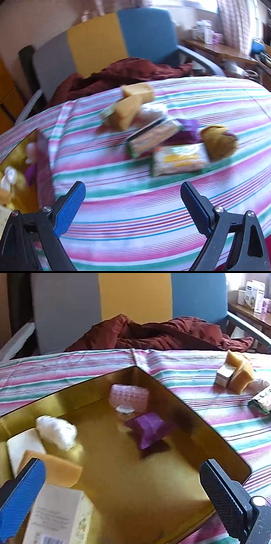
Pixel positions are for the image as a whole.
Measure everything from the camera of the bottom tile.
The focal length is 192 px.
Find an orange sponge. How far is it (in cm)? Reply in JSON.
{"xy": [58, 469], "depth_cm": 20.0}
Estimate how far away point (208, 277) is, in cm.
84.2
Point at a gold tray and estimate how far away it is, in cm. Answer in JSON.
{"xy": [179, 447], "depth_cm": 28.0}
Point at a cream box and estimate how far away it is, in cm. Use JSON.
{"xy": [58, 528], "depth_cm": 14.8}
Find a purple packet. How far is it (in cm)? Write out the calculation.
Pixel: (148, 429)
Edge pixels: (143, 414), (158, 441)
Span in the image = sqrt((158 - 143)^2 + (441 - 414)^2) = 31 px
Actual span: about 4.7 cm
Depth = focal length * actual span / span in the image = 192 * 4.7 / 31 = 29.1 cm
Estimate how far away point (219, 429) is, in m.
0.30
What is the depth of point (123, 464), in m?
0.27
